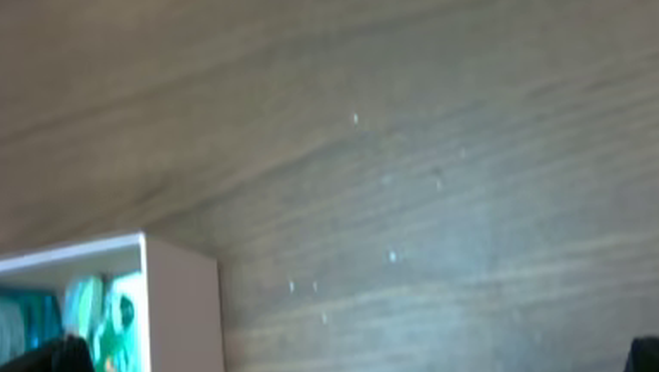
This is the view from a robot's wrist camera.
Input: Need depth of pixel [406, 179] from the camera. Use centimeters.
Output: roughly 40.9 cm
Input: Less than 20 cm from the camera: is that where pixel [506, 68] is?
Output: no
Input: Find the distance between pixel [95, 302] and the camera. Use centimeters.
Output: roughly 39.7 cm
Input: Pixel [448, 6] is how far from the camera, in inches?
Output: roughly 17.3 in
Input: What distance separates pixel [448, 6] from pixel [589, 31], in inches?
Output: roughly 4.3 in
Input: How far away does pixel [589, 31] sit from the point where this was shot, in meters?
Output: roughly 0.404 m
